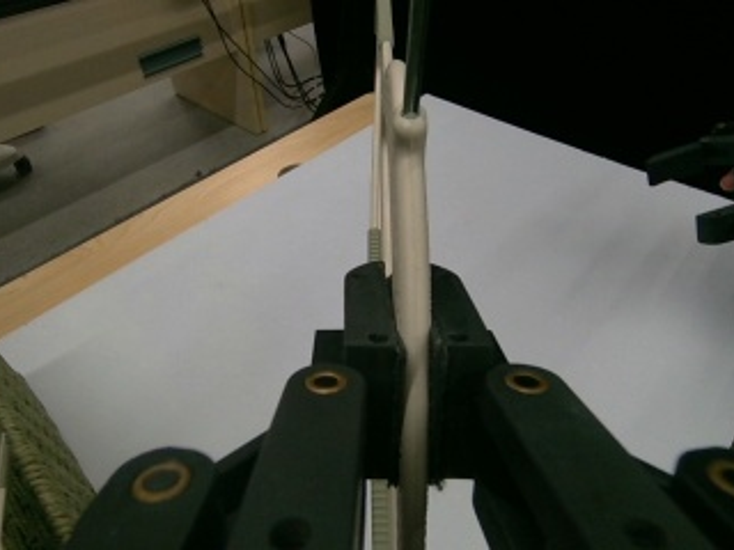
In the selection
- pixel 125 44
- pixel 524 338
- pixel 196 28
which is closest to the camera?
pixel 524 338

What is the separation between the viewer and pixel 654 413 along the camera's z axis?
0.37 meters

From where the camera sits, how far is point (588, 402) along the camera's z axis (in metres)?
0.38

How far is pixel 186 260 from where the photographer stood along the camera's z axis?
1.608 ft

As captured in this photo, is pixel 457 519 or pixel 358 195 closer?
pixel 457 519

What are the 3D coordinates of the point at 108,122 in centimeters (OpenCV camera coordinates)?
(-102.1, -60.4, 190.5)

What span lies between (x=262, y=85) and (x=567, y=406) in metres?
1.84

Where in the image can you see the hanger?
(409, 246)

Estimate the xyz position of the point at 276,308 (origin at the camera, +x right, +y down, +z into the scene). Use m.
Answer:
(-0.082, 0.030, 0.446)

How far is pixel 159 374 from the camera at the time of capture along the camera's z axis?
0.40 m

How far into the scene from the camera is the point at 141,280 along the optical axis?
1.546 feet

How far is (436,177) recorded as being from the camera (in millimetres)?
590

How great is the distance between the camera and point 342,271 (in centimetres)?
47.9

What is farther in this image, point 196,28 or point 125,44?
point 196,28

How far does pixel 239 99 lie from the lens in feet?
5.79

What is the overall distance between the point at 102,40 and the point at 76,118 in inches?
31.45

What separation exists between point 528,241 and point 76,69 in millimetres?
1317

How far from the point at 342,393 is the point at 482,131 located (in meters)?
0.65
